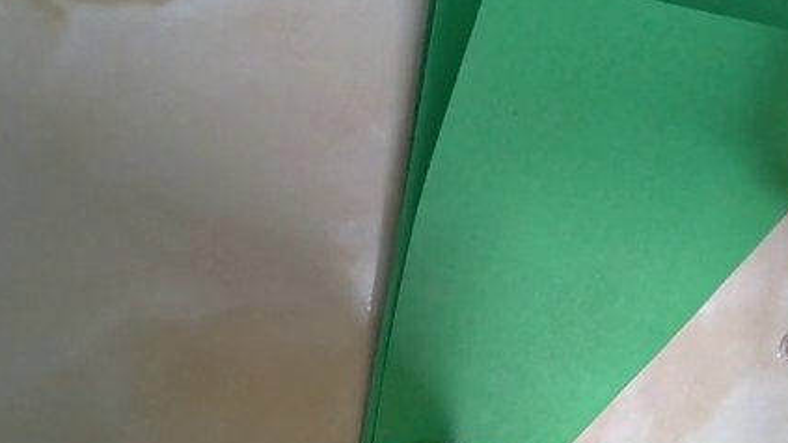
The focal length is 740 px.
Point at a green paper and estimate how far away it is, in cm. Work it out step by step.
Position in the image: (630, 138)
Edge pixels: (597, 414), (698, 12)
Span in the image = √((698 - 597)² + (414 - 12)²) = 414 px
Physical span ≈ 5.8 cm
Distance = focal length · physical span / span in the image = 740 · 5.8 / 414 = 10.4 cm
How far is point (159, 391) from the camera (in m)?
0.071
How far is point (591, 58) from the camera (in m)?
0.089
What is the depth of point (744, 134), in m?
0.109
